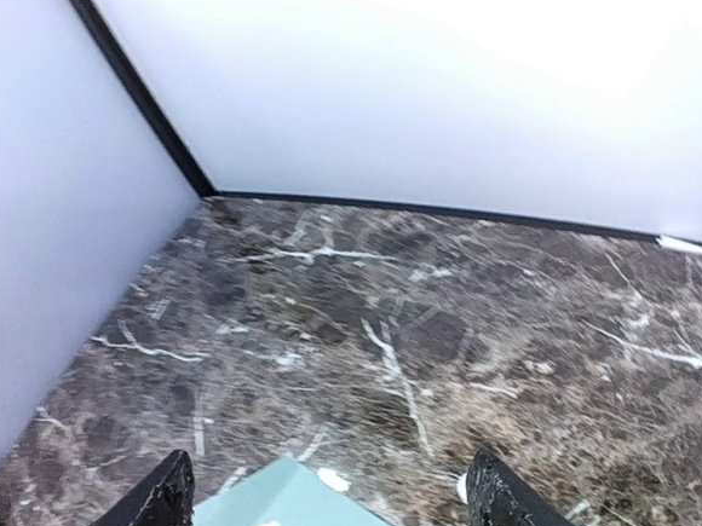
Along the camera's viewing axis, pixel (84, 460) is 425 millimetres out.
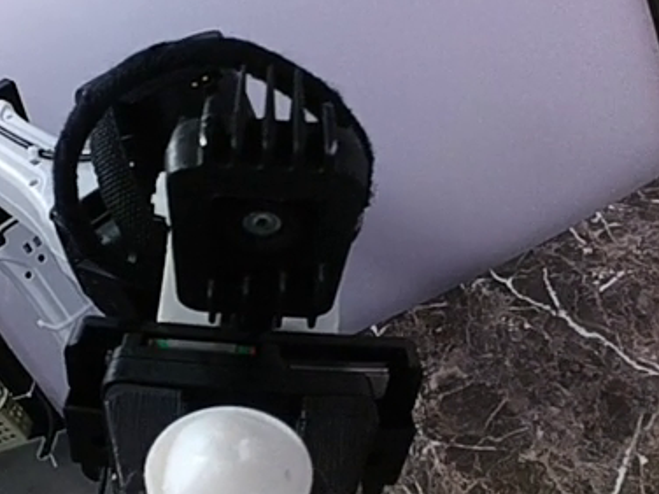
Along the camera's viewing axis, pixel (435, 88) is 682 millimetres out.
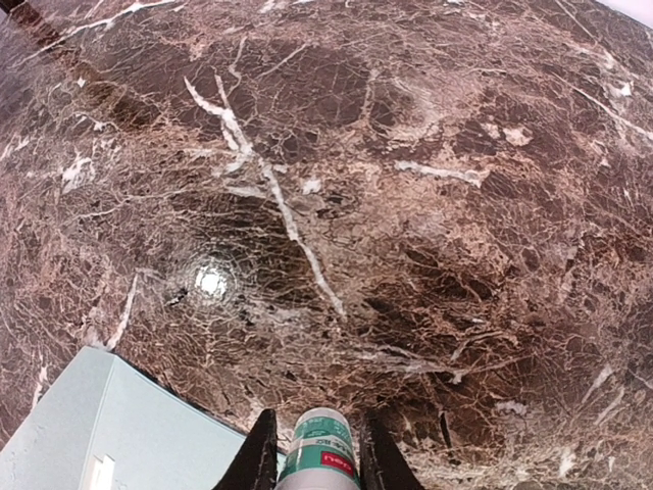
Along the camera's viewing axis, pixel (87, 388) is 151 millimetres out.
